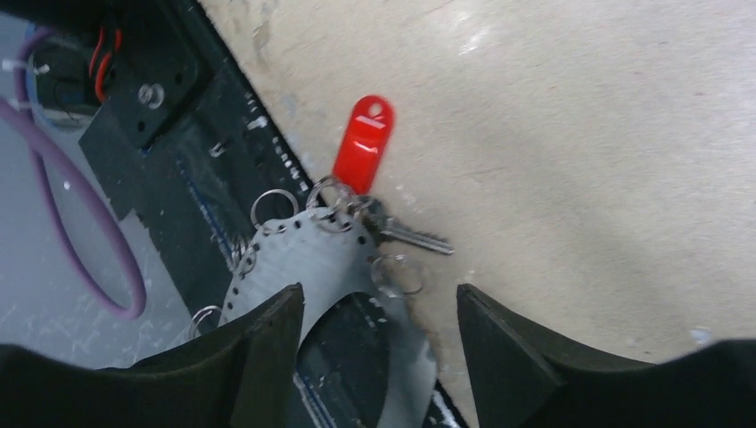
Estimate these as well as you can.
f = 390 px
If the end effector travels 1.3cm straight along where it's pointed, does it stop short of the silver key at [414, 236]? Reply YES or NO.

YES

Which way must you shift to be aligned with the silver key at [414, 236]: left or right?

Right

